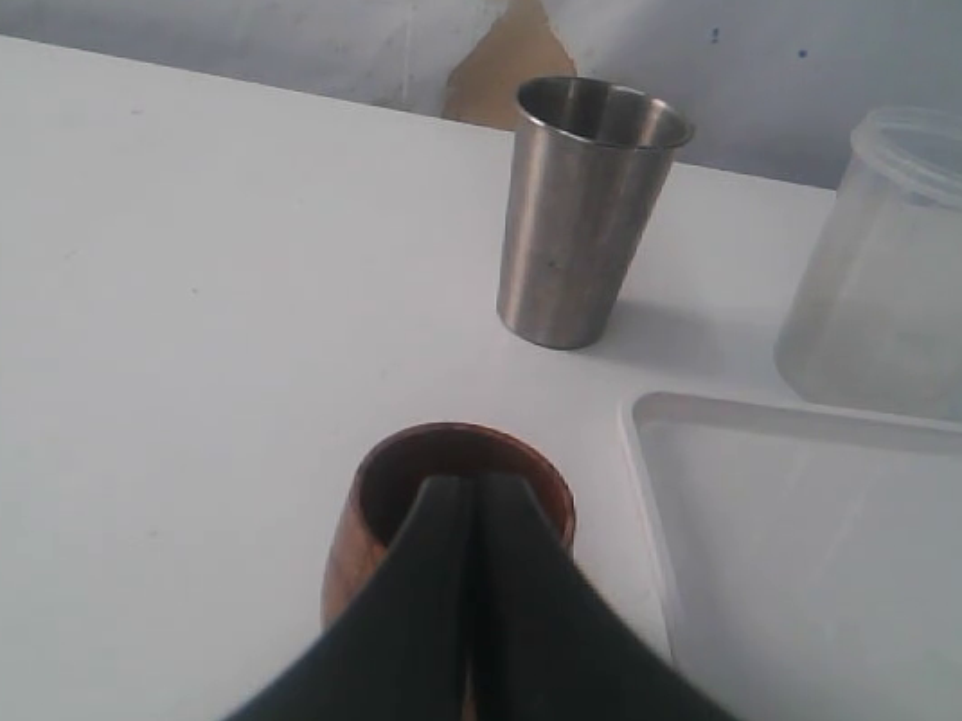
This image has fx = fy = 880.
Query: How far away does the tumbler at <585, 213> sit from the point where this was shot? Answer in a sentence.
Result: The camera is separated from the tumbler at <585, 213> by 41.8 centimeters.
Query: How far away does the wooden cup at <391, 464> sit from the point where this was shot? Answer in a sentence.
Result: The camera is separated from the wooden cup at <391, 464> by 28.0 centimeters.
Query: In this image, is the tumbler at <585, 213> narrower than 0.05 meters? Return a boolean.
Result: false
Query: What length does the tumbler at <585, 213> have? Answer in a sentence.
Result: In the real world, the longest dimension of the tumbler at <585, 213> is about 14.1 centimeters.
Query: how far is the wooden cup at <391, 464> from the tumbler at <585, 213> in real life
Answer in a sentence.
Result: The straight-line distance between the tumbler at <585, 213> and the wooden cup at <391, 464> is 18.5 centimeters.
